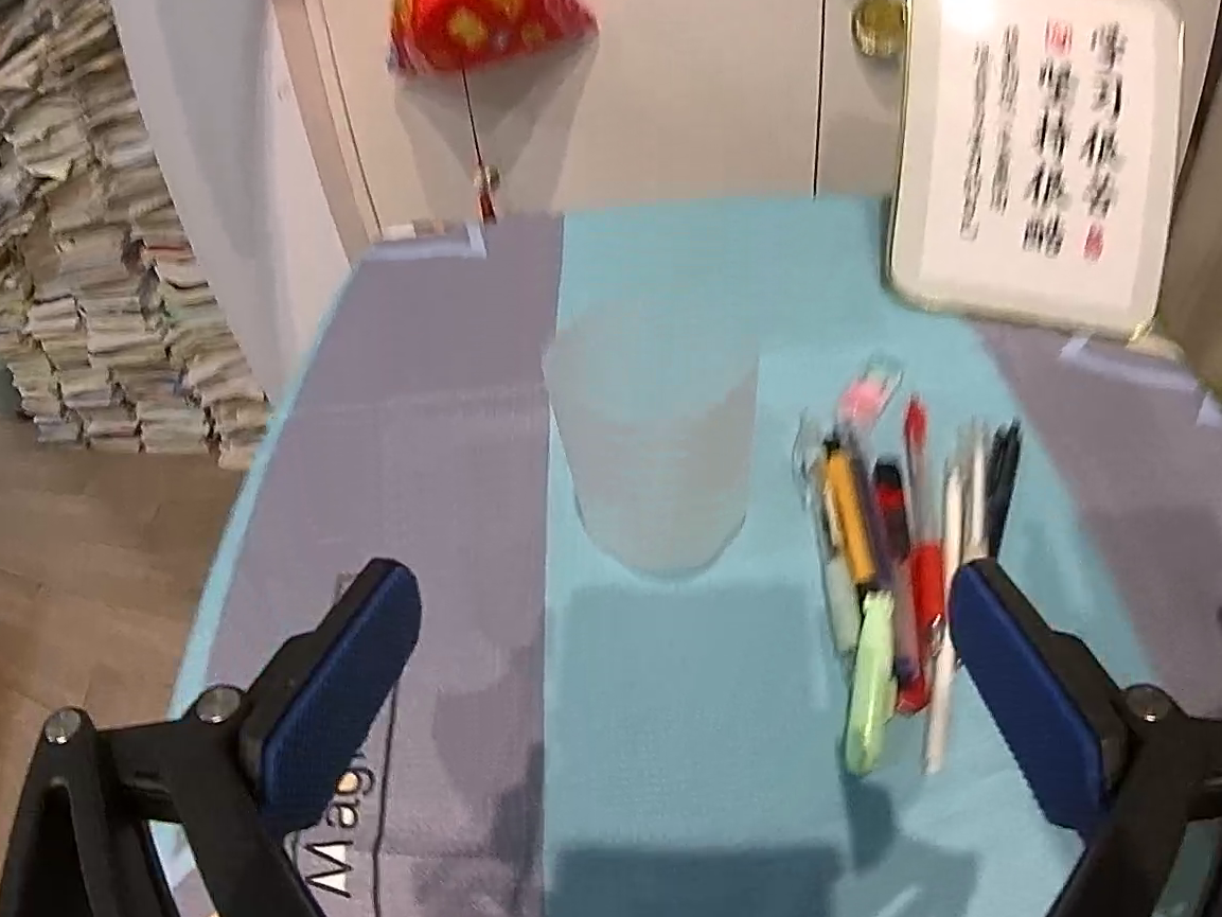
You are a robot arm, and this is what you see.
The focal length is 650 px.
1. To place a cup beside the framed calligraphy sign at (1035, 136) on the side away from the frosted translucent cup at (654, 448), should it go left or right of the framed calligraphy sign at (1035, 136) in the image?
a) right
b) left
a
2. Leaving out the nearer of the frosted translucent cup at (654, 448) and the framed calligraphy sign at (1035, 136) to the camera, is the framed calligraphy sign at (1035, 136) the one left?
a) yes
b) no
a
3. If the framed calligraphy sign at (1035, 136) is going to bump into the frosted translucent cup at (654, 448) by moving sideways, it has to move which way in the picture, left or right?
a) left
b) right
a
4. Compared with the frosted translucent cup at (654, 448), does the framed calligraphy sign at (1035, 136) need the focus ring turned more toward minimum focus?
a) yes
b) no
b
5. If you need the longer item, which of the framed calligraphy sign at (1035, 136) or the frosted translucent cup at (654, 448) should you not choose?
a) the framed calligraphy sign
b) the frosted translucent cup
b
